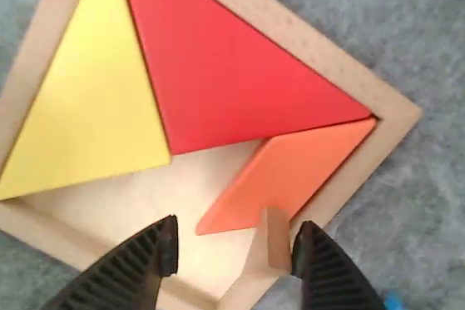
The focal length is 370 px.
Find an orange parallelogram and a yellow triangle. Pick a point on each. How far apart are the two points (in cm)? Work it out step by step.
Orange parallelogram: at (290, 173), depth ≈ 13.3 cm
Yellow triangle: at (91, 102), depth ≈ 12.5 cm
Offset across the image ≈ 7.2 cm
Depth offset = 13.3 − 12.5 = 0.8 cm
Total distance = √(offset across the image² + depth offset²) = √(7.2² + 0.8²) = 7.2 cm
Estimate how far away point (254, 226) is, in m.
0.142
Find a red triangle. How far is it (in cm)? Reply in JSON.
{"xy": [223, 62], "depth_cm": 11.9}
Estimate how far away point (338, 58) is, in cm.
11.8
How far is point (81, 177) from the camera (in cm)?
13.6
